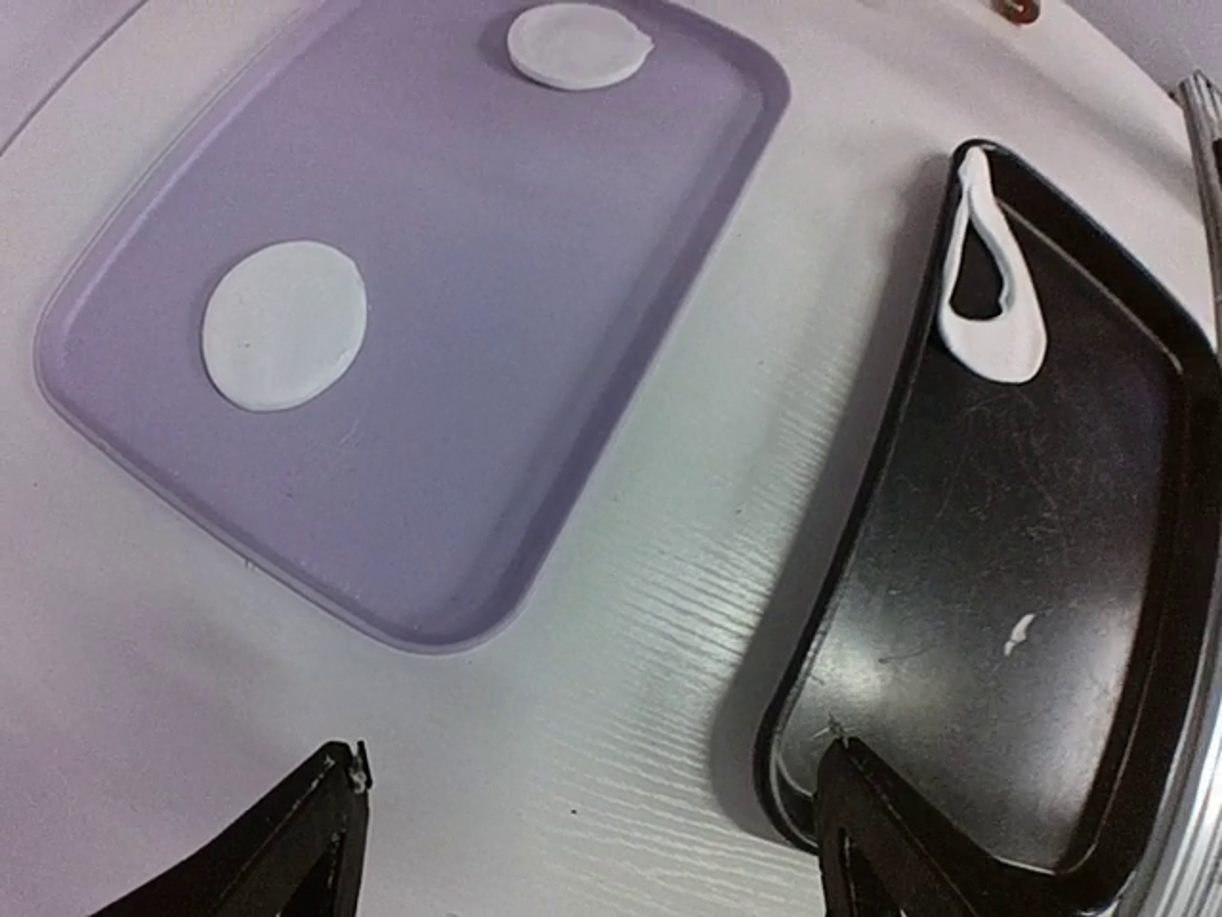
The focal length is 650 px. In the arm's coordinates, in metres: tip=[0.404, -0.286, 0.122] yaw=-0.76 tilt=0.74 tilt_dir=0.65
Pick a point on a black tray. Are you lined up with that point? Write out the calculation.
Black tray: pixel (1054, 497)
Spot straight below the gripper: (541, 705)
Offset right in the image ≈ 0.236 m
Offset up in the image ≈ 0.074 m
Image right, in the arm's axes = (cos(yaw), sin(yaw)) = (cos(-0.76), sin(-0.76)) = (0.725, -0.689)
Image up, in the arm's axes = (-sin(yaw), cos(yaw)) = (0.689, 0.725)
Move = offset right × image right + offset up × image up = 0.236 × (0.725, -0.689) + 0.074 × (0.689, 0.725) = (0.222, -0.109) m
Goal = tip + move = (0.404, -0.286) + (0.222, -0.109) = (0.626, -0.395) m
Length of the move = √(0.222² + (-0.109)²) = 0.247 m
Lined up (within 0.02 m)? 0.247 ≥ 0.02, so no
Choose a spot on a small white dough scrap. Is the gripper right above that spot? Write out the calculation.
Small white dough scrap: pixel (566, 46)
Spot straight below the gripper: (541, 705)
Offset right in the image ≈ 0.001 m
Offset up in the image ≈ 0.277 m
Image right, in the arm's axes = (cos(yaw), sin(yaw)) = (cos(-0.76), sin(-0.76)) = (0.725, -0.689)
Image up, in the arm's axes = (-sin(yaw), cos(yaw)) = (0.689, 0.725)
Move = offset right × image right + offset up × image up = 0.001 × (0.725, -0.689) + 0.277 × (0.689, 0.725) = (0.192, 0.200) m
Goal = tip + move = (0.404, -0.286) + (0.192, 0.200) = (0.596, -0.086) m
Length of the move = √(0.192² + 0.200²) = 0.277 m
Lined up (within 0.02 m)? 0.277 ≥ 0.02, so no
